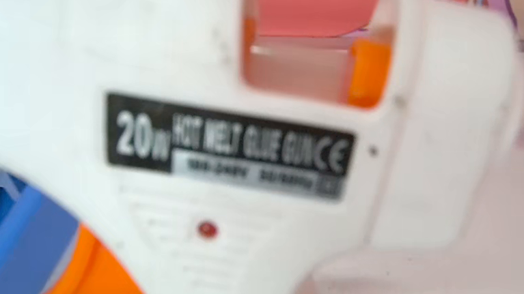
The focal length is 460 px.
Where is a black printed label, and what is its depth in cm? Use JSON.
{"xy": [203, 143], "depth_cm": 5.1}
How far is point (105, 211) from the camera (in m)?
0.056
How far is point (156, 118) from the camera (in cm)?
5.0
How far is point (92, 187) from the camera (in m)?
0.054
